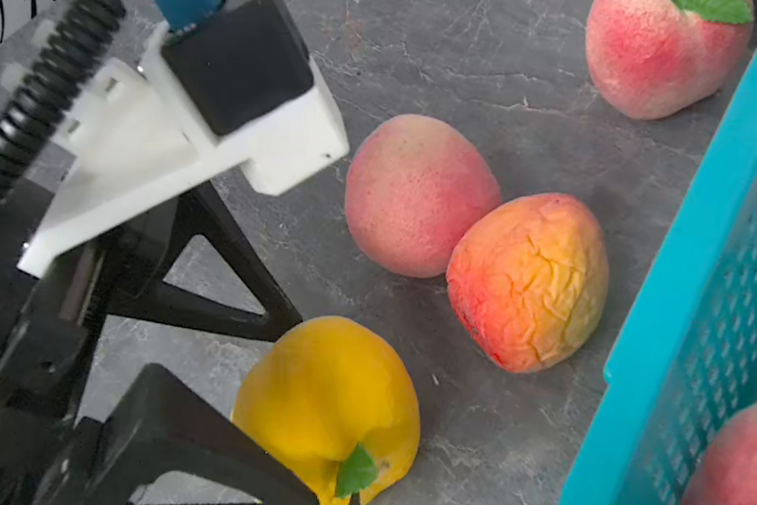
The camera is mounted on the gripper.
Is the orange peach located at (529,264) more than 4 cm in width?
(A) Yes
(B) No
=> A
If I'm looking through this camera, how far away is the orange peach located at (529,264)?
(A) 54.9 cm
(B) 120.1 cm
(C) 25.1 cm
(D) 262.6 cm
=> C
